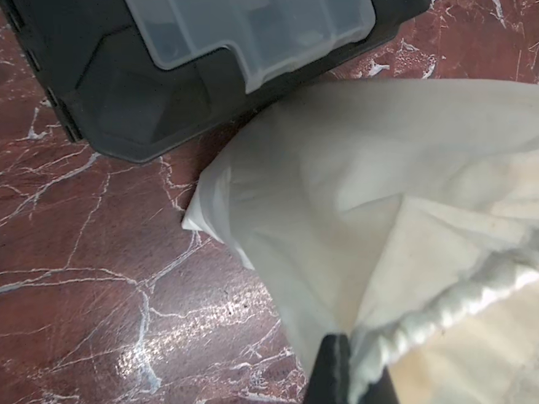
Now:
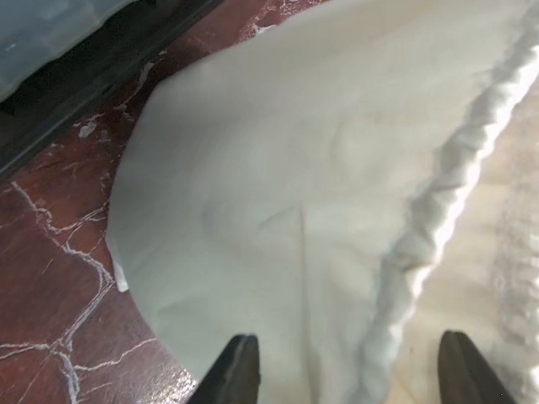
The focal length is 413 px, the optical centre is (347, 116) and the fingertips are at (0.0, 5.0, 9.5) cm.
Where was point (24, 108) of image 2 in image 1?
[249, 98]
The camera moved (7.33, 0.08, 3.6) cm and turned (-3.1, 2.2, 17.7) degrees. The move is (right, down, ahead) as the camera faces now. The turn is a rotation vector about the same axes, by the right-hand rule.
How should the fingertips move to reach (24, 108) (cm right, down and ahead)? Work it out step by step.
In image 1: (249, 98)
Lens distortion: small
With the camera's turn undone = (249, 98) rotated by (3.1, -2.2, -17.7) degrees = (228, 109)
Disparity in x = 228 − 24 = 204 px
Pixels from centre = 228 − 347 = -119 px
Depth = (focal length × move right − pixels from centre × move ahead) ÷ disparity = (413 × 7.33 − (-119) × 3.6) ÷ 204 = (3027.29 − (-428.4)) ÷ 204 = 3455.69 ÷ 204 = 16.9 cm
Right of the camera = (x − centre x) × depth ÷ focal length = (24 − 347) × 16.9 ÷ 413 = -13.2 cm
Down from the camera = (y − centre y) × depth ÷ focal length = (108 − 116) × 16.9 ÷ 413 = -0.3 cm
Offset = (right, down, depth) − fingertips = (-13.2, -0.3, 16.9) − (0.0, 5.0, 9.5) = (-13.2, -5.3, 7.4) cm
Is that point where the fingertips would close? no
